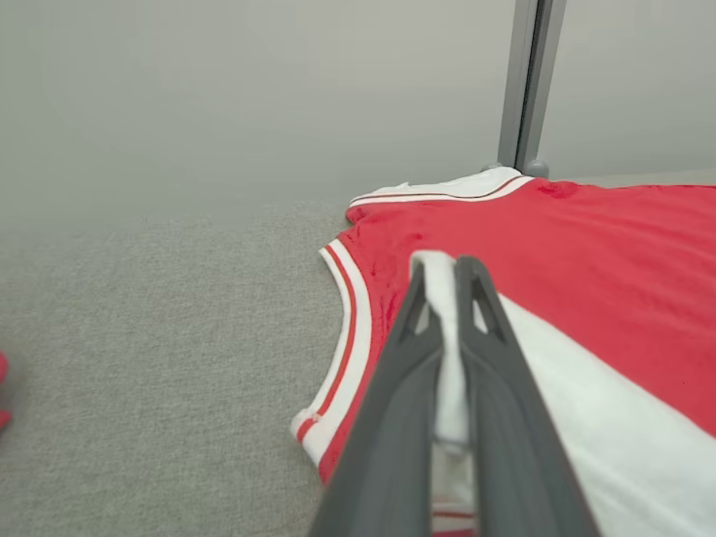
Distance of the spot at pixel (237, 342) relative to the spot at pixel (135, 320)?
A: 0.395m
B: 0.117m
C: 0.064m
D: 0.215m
C
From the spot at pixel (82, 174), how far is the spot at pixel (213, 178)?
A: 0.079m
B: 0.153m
B
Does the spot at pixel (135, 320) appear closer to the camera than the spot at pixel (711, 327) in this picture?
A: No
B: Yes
A
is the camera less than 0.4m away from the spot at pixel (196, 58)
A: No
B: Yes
A
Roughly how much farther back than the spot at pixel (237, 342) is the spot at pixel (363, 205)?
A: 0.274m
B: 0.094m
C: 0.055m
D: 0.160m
B
